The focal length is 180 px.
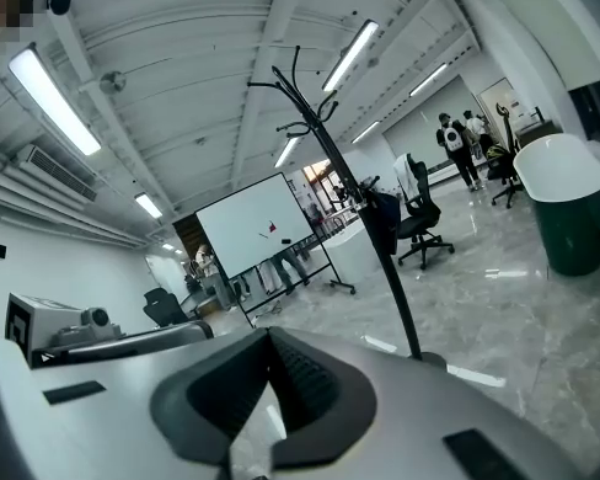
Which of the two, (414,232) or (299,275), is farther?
(299,275)

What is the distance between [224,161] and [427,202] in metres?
3.621

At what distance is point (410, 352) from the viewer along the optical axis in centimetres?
106.8

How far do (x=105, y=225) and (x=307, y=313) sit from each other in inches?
141.38

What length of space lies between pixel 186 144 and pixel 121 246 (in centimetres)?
316.7

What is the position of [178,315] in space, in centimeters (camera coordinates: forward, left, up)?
(209.5, 161.6, -106.0)

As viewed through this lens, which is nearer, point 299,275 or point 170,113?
point 170,113

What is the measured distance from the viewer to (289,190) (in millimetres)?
2326

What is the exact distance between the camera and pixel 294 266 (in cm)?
333.1

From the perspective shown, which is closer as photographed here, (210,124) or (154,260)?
(210,124)

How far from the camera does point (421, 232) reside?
188.0cm

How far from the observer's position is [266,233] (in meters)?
2.194

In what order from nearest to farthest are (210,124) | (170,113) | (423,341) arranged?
(423,341) → (170,113) → (210,124)

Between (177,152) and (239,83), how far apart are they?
1435 mm

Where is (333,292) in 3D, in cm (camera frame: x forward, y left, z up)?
(253.6, -47.4, -71.4)

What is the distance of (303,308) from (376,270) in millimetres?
1136

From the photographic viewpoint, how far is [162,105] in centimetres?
145.4

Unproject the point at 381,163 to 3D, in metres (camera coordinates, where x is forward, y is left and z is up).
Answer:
(5.180, -2.456, 2.223)

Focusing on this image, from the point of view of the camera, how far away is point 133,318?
2.482 m

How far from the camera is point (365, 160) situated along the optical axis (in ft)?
17.797

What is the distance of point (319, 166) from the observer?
190.04 inches

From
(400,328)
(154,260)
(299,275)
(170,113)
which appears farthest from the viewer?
(154,260)

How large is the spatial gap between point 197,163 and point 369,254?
3.333 metres
